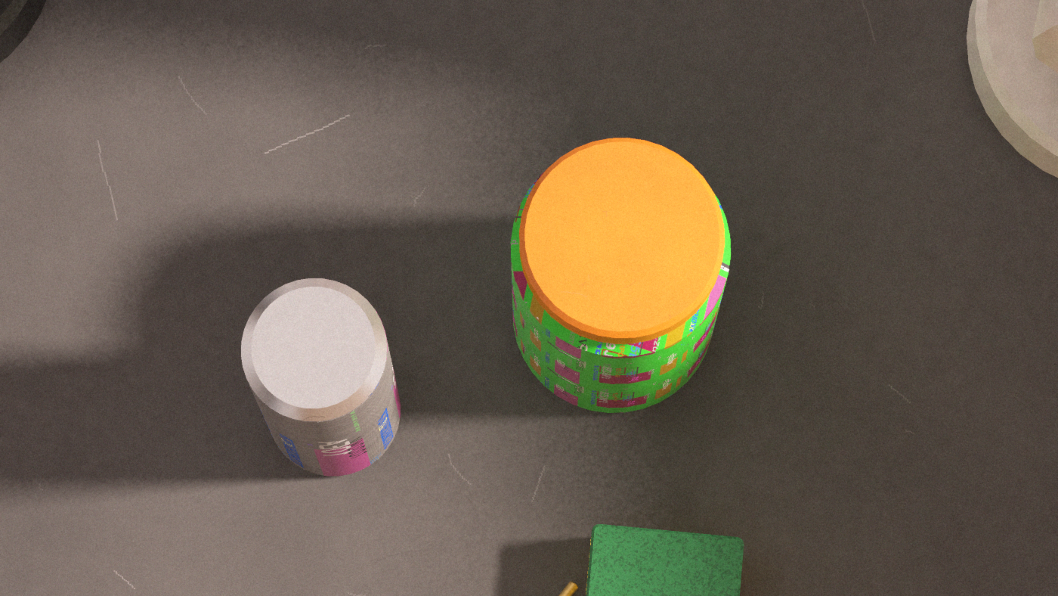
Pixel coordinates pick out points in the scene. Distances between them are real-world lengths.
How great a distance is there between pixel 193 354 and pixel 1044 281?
34.4 cm

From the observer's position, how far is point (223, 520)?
1.342 metres

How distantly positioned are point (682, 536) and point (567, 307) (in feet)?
0.442

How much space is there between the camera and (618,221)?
4.003 feet

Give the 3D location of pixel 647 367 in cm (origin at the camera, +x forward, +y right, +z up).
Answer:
(125.7, 4.4, -2.6)

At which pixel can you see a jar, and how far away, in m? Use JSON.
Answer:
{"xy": [617, 274], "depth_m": 1.216}

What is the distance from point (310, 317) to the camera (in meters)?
1.222

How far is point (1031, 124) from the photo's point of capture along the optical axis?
1.340m

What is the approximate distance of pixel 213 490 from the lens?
1344 millimetres

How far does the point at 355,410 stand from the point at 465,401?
13.5 cm

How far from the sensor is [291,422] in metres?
1.228

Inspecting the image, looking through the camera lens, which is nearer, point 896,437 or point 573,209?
point 573,209

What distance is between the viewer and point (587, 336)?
1222 millimetres

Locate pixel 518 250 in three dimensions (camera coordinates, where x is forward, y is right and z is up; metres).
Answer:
(1.235, -0.004, 0.017)

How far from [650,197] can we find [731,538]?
157 mm

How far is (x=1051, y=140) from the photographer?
52.70 inches

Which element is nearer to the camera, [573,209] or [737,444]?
[573,209]
